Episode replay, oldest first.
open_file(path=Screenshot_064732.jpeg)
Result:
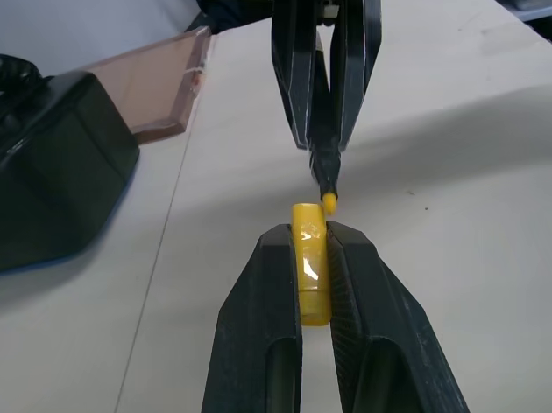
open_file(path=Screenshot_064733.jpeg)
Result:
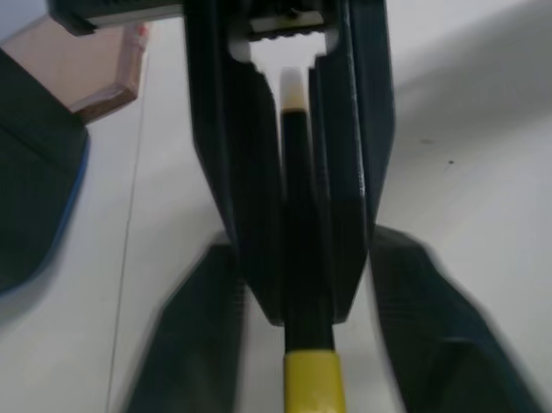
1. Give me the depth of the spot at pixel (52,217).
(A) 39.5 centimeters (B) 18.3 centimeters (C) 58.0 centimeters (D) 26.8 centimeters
D
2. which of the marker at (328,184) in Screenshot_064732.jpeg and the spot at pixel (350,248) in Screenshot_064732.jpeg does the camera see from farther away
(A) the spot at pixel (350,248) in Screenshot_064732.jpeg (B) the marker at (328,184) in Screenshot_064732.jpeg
B
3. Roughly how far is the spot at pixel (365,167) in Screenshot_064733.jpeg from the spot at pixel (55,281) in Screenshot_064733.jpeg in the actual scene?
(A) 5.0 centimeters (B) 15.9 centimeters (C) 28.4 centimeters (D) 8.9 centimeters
C
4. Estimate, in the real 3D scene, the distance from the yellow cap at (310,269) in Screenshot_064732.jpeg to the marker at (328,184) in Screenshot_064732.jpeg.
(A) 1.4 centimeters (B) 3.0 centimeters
B
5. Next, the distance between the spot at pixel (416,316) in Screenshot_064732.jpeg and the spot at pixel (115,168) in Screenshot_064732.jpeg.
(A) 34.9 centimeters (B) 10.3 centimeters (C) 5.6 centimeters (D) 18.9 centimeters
A
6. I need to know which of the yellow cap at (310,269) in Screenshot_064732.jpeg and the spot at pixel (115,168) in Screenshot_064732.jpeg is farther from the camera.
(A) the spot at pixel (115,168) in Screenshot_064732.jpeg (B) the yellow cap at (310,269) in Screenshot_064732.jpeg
A
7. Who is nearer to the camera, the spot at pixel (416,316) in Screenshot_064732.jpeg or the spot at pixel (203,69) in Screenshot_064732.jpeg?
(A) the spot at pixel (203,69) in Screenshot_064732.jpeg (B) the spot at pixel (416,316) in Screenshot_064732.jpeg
B
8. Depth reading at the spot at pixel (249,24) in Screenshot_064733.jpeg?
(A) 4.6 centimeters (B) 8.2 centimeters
B
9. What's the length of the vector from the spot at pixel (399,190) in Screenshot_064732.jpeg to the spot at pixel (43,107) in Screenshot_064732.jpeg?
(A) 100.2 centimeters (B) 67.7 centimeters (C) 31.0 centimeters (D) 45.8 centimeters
C
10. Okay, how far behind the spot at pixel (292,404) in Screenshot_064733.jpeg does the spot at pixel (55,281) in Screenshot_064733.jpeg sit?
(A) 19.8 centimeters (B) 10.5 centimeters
A
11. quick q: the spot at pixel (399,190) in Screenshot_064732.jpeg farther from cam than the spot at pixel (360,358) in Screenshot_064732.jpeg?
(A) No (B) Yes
B
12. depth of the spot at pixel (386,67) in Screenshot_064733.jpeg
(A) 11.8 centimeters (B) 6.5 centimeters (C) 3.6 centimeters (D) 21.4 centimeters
B
